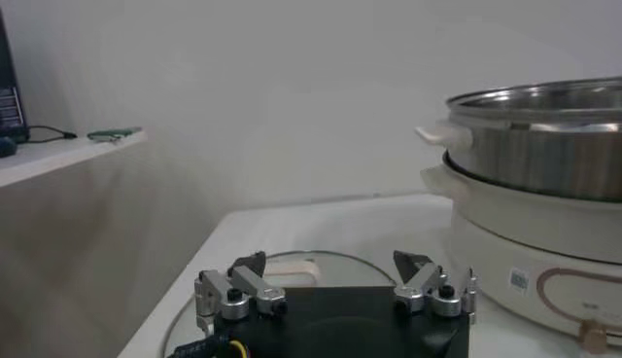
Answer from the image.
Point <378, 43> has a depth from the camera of 613 millimetres.
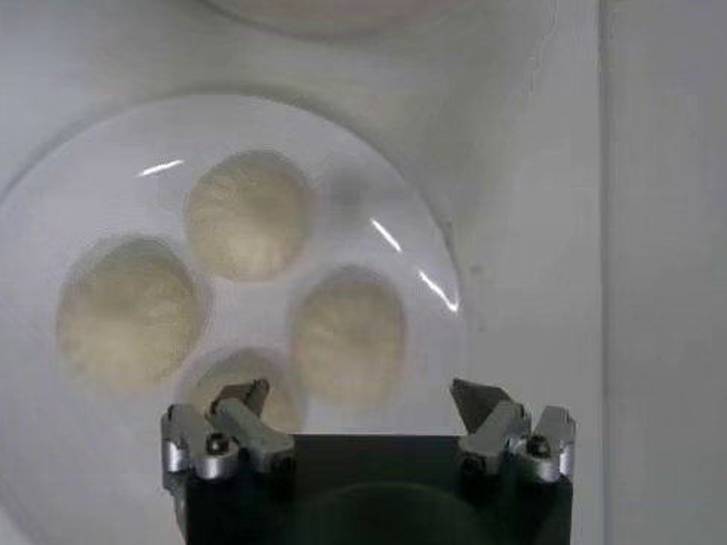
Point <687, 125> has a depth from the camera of 436 millimetres.
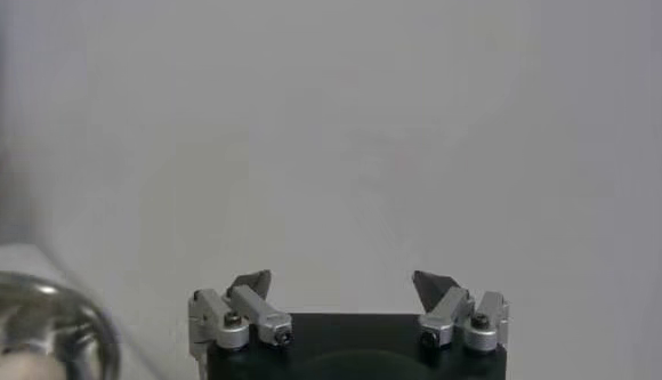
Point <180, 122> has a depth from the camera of 536 millimetres.
